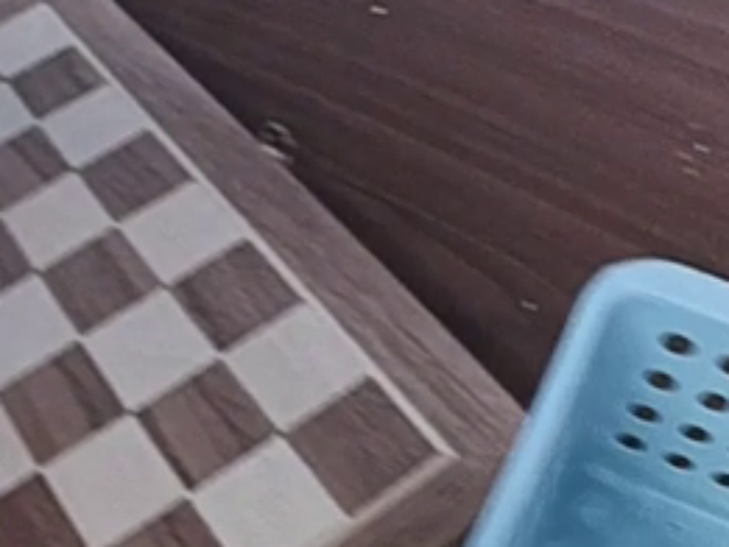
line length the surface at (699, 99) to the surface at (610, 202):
7 centimetres
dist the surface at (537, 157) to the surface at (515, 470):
18 centimetres
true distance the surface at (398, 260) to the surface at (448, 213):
3 centimetres
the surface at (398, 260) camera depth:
31 centimetres
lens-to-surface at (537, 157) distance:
34 centimetres
